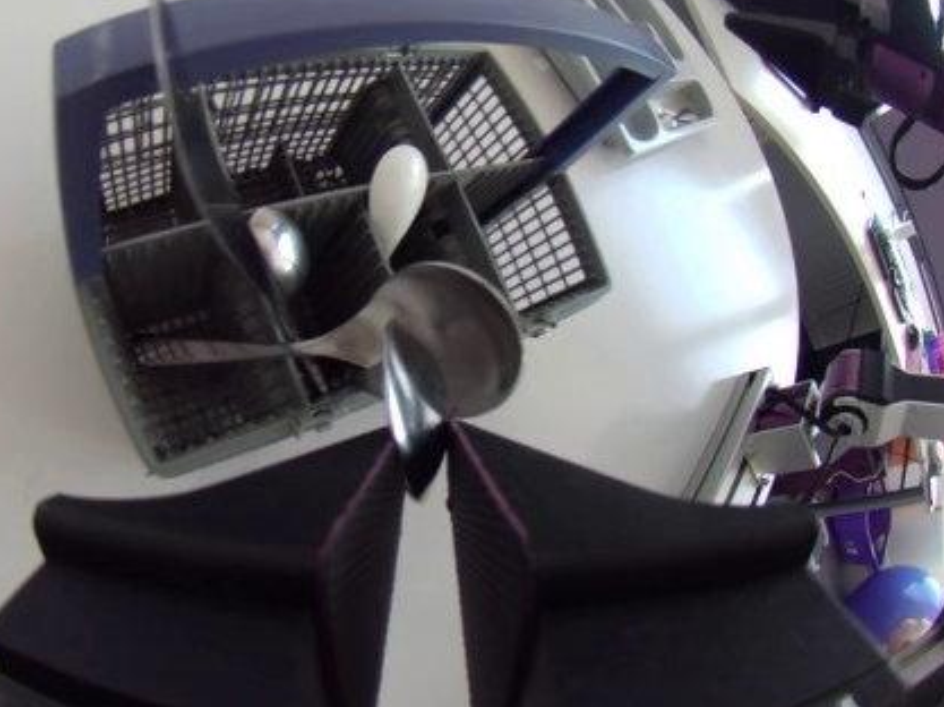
| d(the smaller metal spoon @ (277, 248), the white spoon @ (397, 182)) | 0.052 m |
| distance camera to the basket | 0.241 m |
| grip width for the white spoon @ (397, 182) | 0.021 m |
| the smaller metal spoon @ (277, 248) distance from viewpoint | 0.178 m |
| the white spoon @ (397, 182) size along longest axis | 0.037 m |
